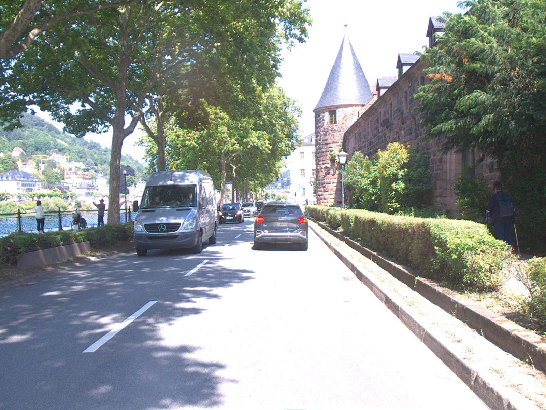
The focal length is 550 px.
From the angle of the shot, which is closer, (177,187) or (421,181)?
(177,187)

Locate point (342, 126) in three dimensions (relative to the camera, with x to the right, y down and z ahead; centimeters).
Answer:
(791, -854, 6242)

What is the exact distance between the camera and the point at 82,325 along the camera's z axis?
7152mm

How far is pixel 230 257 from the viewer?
1521 centimetres

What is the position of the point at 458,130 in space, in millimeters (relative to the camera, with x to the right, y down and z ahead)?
(4898, -1875, 14352)

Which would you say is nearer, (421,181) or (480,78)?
(480,78)

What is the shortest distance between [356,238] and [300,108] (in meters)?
50.9

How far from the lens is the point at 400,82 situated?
3507 centimetres

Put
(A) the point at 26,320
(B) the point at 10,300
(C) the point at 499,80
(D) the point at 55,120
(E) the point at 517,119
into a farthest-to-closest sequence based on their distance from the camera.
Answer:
(D) the point at 55,120 > (C) the point at 499,80 > (E) the point at 517,119 > (B) the point at 10,300 > (A) the point at 26,320

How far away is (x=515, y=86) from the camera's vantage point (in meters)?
12.7

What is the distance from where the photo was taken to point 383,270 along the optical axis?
36.4 ft

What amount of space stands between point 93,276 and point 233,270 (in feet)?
10.2

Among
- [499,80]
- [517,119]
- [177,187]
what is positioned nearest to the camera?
[517,119]

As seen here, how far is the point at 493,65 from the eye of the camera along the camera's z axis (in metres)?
11.9

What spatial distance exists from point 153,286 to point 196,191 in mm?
8822

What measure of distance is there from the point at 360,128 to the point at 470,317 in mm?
47240

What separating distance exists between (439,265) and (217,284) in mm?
4231

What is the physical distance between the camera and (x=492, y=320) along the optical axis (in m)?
5.65

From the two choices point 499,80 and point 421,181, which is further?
point 421,181

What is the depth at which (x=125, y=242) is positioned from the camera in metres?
21.7

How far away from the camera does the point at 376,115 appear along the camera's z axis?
1747 inches

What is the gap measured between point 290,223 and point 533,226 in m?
6.93

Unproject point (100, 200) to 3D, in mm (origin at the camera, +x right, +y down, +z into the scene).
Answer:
(-10023, -276, 32480)
